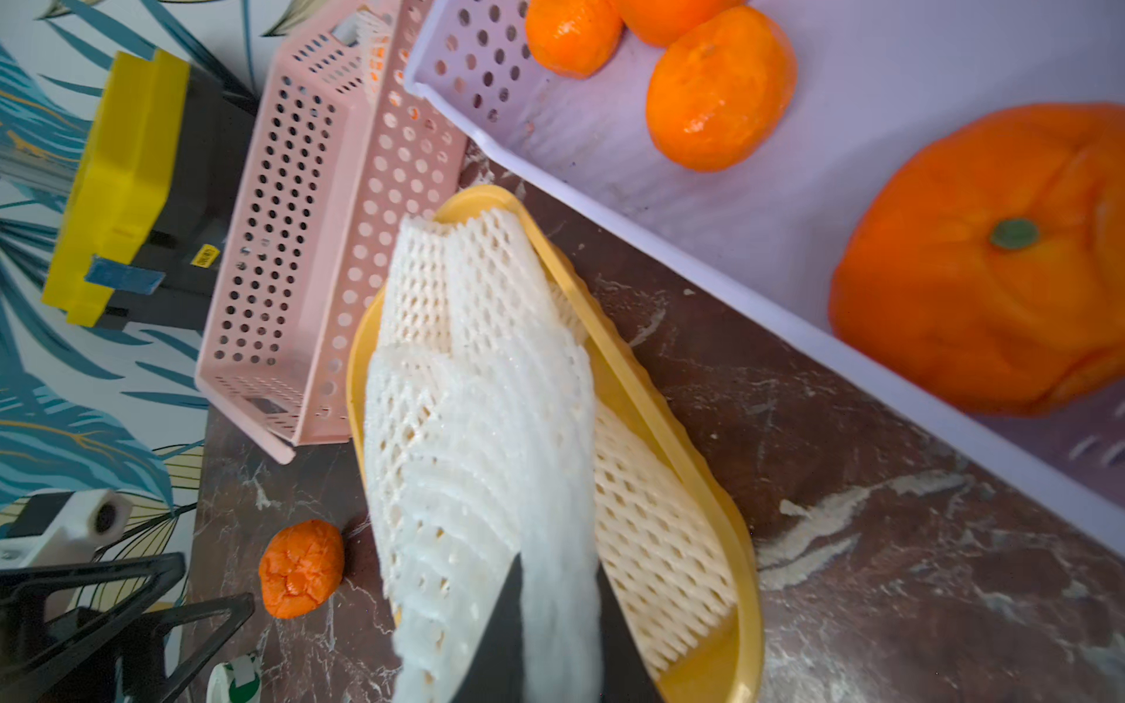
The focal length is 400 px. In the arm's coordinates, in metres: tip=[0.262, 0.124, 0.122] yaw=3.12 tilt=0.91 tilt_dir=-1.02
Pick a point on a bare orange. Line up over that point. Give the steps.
Bare orange: pixel (674, 25)
Going straight down, the gripper lands at: (669, 528)
Error right in the image ≈ 0.021 m
Error up in the image ≈ 0.218 m
Image right, in the arm's axes = (cos(yaw), sin(yaw)) = (cos(3.12), sin(3.12)) = (-1.000, 0.022)
Image up, in the arm's axes = (-sin(yaw), cos(yaw)) = (-0.022, -1.000)
Move = error right · image right + error up · image up = 0.021 · (-1.000, 0.022) + 0.218 · (-0.022, -1.000) = (-0.026, -0.218) m
Target = tip + move = (0.262, 0.124) + (-0.026, -0.218) = (0.236, -0.094) m
Distance to move = √((-0.026)² + (-0.218)²) = 0.220 m
Lined up to begin with (within 0.02 m)? 0.220 ≥ 0.02, so no
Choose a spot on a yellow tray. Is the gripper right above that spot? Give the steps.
Yellow tray: pixel (623, 376)
Going straight down, the gripper lands at: (669, 528)
Error right in the image ≈ -0.001 m
Error up in the image ≈ 0.052 m
Image right, in the arm's axes = (cos(yaw), sin(yaw)) = (cos(3.12), sin(3.12)) = (-1.000, 0.022)
Image up, in the arm's axes = (-sin(yaw), cos(yaw)) = (-0.022, -1.000)
Move = error right · image right + error up · image up = -0.001 · (-1.000, 0.022) + 0.052 · (-0.022, -1.000) = (0.000, -0.052) m
Target = tip + move = (0.262, 0.124) + (0.000, -0.052) = (0.262, 0.072) m
Distance to move = √(0.000² + (-0.052)²) = 0.052 m
Lined up (within 0.02 m)? 0.052 ≥ 0.02, so no
